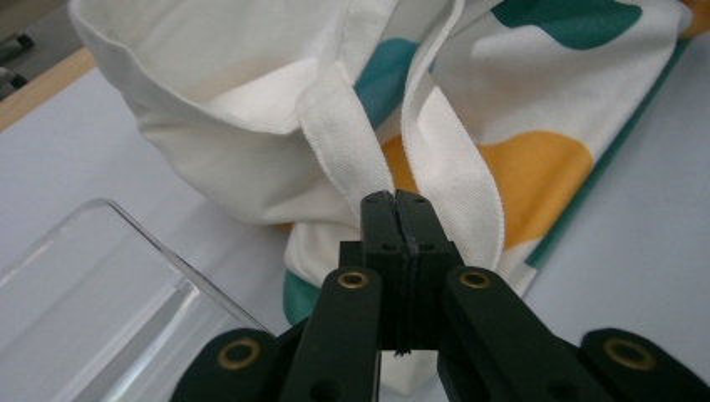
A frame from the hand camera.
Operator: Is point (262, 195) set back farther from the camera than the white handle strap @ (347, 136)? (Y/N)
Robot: Y
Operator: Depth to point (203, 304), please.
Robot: 19.9 centimetres
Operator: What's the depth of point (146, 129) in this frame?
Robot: 16.0 centimetres
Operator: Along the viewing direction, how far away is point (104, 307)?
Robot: 20.7 centimetres
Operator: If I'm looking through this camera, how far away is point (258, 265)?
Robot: 20.8 centimetres
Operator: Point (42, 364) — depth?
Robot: 19.4 centimetres
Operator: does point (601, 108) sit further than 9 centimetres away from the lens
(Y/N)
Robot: Y
